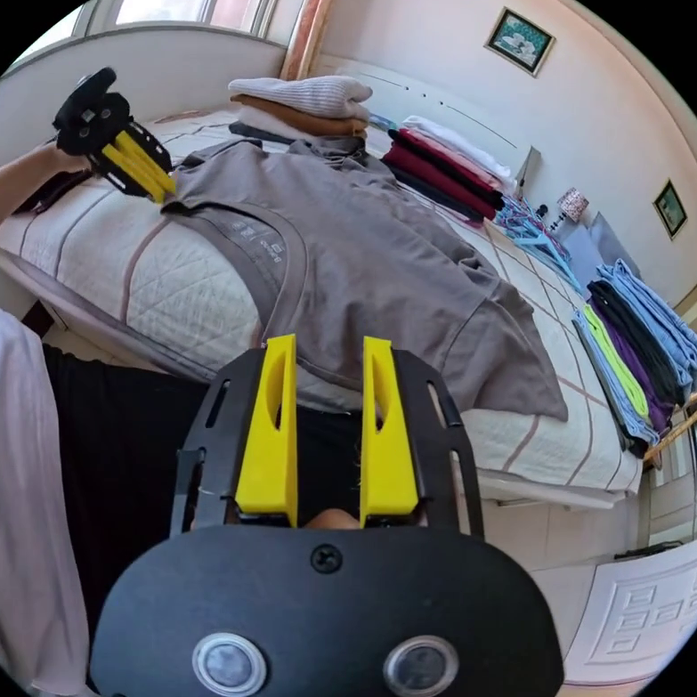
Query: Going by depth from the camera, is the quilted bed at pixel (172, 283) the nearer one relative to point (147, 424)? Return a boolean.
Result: false
